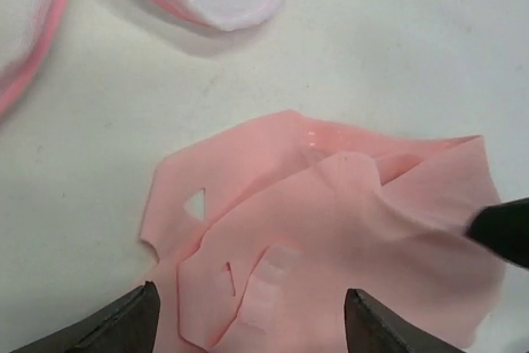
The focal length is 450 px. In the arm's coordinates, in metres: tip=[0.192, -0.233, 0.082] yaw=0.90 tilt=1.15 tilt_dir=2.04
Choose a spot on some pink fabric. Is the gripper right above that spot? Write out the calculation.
Pink fabric: at (321, 208)
Spot straight below the gripper: (145, 292)
Gap right in the picture ≈ 0.076 m
Gap up in the picture ≈ 0.044 m
Picture right, in the arm's axes = (cos(yaw), sin(yaw)) = (cos(0.90), sin(0.90)) = (0.622, 0.783)
Picture up, in the arm's axes = (-sin(yaw), cos(yaw)) = (-0.783, 0.622)
Move = gap right × picture right + gap up × picture up = 0.076 × (0.622, 0.783) + 0.044 × (-0.783, 0.622) = (0.013, 0.087) m
Goal = tip + move = (0.192, -0.233) + (0.013, 0.087) = (0.205, -0.146) m
Distance to move = √(0.013² + 0.087²) = 0.088 m
Lined up (within 0.02 m)? 0.088 ≥ 0.02, so no
